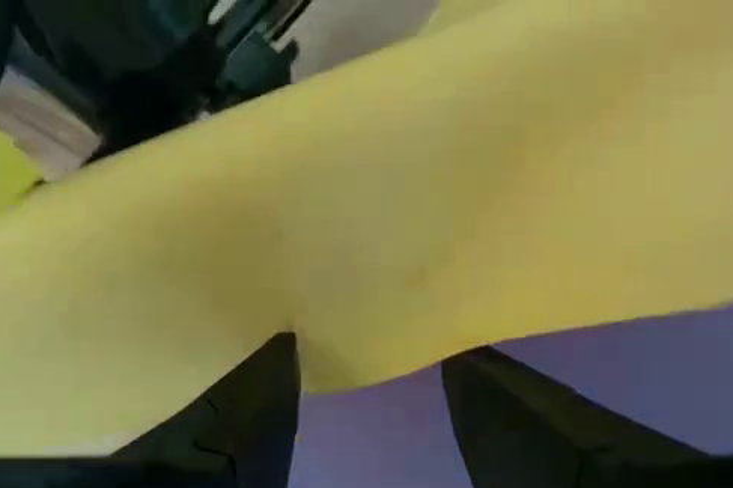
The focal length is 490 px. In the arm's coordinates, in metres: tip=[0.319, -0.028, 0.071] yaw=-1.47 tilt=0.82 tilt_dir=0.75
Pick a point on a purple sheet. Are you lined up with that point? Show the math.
Purple sheet: at (694, 378)
Going straight down, the gripper lands at: (483, 375)
Offset right in the image ≈ 0.061 m
Offset up in the image ≈ -0.002 m
Image right, in the arm's axes = (cos(yaw), sin(yaw)) = (cos(-1.47), sin(-1.47)) = (0.101, -0.995)
Image up, in the arm's axes = (-sin(yaw), cos(yaw)) = (0.995, 0.101)
Move = offset right * image right + offset up * image up = 0.061 * (0.101, -0.995) + (-0.002) * (0.995, 0.101) = (0.004, -0.061) m
New position = tip + move = (0.319, -0.028) + (0.004, -0.061) = (0.323, -0.089) m
Distance to move = sqrt(0.004^2 + (-0.061)^2) = 0.061 m
Lined up (within 0.02 m)? 0.061 >= 0.02, so no
